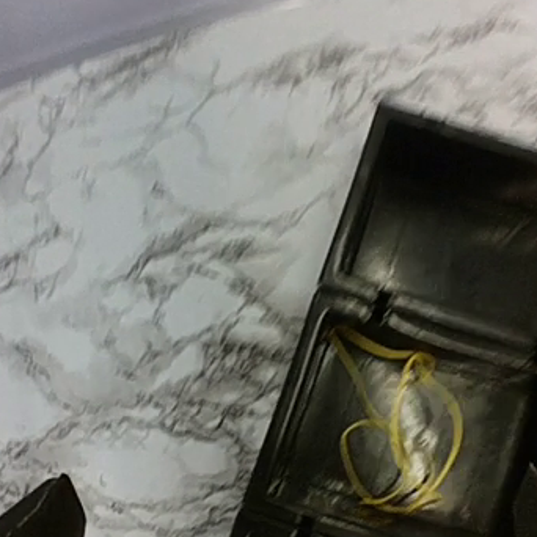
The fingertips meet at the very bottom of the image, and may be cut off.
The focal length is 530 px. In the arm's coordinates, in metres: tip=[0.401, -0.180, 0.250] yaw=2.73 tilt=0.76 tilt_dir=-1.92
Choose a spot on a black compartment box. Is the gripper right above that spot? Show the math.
Black compartment box: pixel (467, 258)
Going straight down, the gripper lands at: (323, 442)
Gap right in the picture ≈ 0.102 m
Gap up in the picture ≈ 0.119 m
Picture right, in the arm's axes = (cos(yaw), sin(yaw)) = (cos(2.73), sin(2.73)) = (-0.916, 0.400)
Picture up, in the arm's axes = (-sin(yaw), cos(yaw)) = (-0.400, -0.916)
Move = gap right × picture right + gap up × picture up = 0.102 × (-0.916, 0.400) + 0.119 × (-0.400, -0.916) = (-0.141, -0.068) m
Goal = tip + move = (0.401, -0.180) + (-0.141, -0.068) = (0.260, -0.248) m
Length of the move = √((-0.141)² + (-0.068)²) = 0.157 m
Lined up (within 0.02 m)? 0.157 ≥ 0.02, so no
